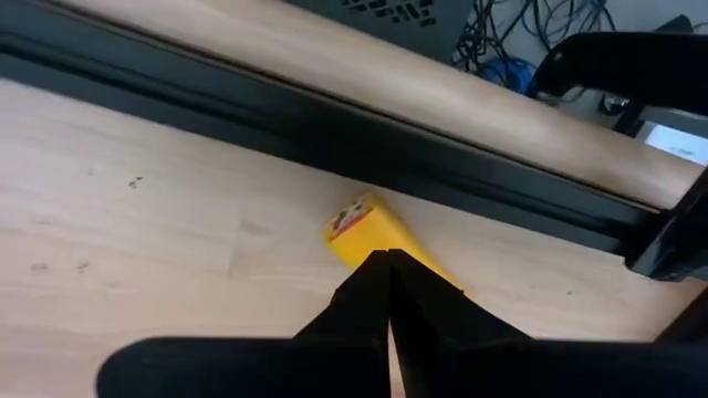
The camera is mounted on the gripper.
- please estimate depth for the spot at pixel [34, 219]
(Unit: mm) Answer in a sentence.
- Seen from the camera, the spot at pixel [34, 219] lies at a depth of 120 millimeters.
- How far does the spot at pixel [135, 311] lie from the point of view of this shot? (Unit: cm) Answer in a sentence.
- The distance between the lens and the spot at pixel [135, 311] is 14 centimeters.
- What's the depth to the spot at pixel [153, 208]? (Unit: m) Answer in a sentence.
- In camera coordinates, the spot at pixel [153, 208] has a depth of 0.12 meters.
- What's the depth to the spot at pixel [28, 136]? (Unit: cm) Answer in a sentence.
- The spot at pixel [28, 136] appears at a camera distance of 11 centimeters.
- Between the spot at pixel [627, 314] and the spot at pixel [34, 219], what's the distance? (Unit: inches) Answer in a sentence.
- The actual distance between the spot at pixel [627, 314] and the spot at pixel [34, 219] is close to 10 inches.
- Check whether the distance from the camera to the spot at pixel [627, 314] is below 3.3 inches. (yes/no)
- no
